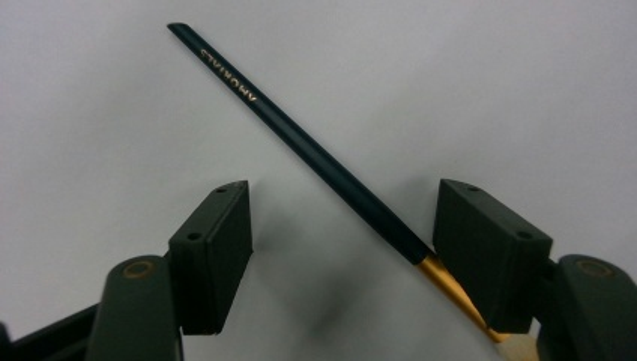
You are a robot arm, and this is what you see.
Q1. Can you tell how far the point at [140, 181] is from the camera? Use centimeters. Number only.
A1. 11.1

Q2. Can you tell how far the dark blue pencil near [316, 154] is from the camera? Use centimeters. Number only.
A2. 10.8

Q3. Can you tell how far the point at [293, 251] is from the camera? Use centimeters. Number only.
A3. 11.0

